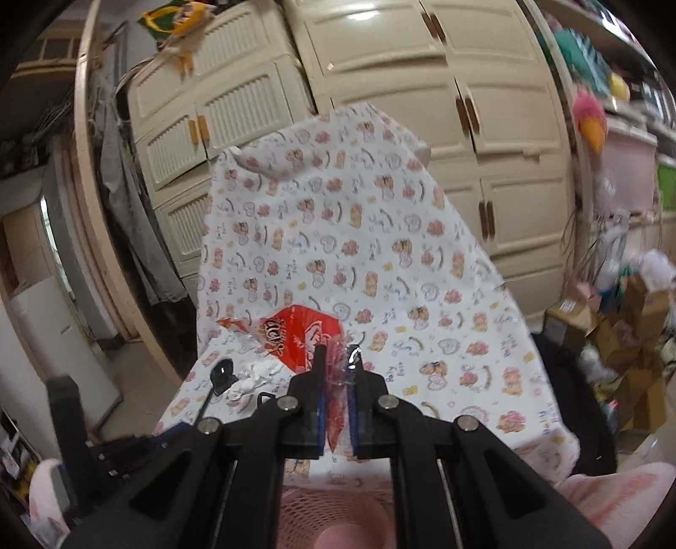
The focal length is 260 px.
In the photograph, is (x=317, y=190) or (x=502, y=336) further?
(x=317, y=190)

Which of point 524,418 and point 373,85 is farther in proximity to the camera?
point 373,85

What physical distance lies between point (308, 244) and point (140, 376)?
156.5cm

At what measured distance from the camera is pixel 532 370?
24.1 cm

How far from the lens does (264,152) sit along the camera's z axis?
19.81 inches

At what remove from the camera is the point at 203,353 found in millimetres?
510

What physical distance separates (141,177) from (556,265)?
4.627 feet

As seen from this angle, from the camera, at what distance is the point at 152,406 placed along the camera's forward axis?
3.155 feet

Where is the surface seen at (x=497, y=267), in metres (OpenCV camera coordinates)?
(0.485, -0.055, 0.670)

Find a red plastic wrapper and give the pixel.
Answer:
(302, 338)

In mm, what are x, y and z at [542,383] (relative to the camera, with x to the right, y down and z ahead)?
(246, 117, 218)

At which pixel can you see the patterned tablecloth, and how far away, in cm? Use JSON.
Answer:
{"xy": [380, 262], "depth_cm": 47.6}

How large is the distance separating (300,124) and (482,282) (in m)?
0.501

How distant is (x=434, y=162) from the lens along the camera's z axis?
57.8 cm

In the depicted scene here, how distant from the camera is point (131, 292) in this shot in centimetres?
56.1

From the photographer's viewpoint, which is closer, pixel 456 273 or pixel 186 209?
pixel 456 273

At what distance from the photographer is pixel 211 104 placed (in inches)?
19.47

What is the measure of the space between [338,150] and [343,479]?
0.559 meters

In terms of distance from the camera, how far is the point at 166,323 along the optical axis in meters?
0.912
